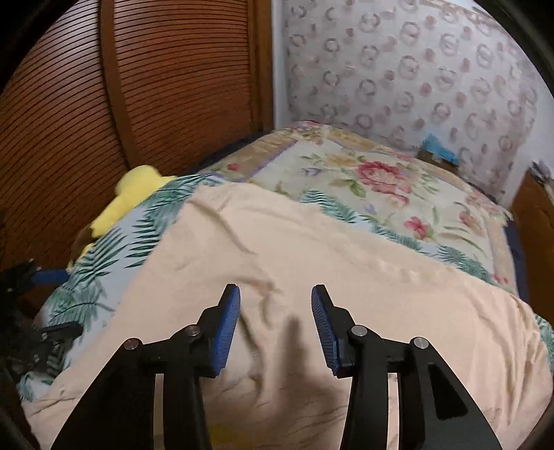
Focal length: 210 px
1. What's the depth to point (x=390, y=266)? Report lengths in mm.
roughly 213 mm
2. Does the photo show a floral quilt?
yes
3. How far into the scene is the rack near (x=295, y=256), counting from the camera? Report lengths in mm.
can't see any rack
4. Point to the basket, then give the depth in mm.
basket not found
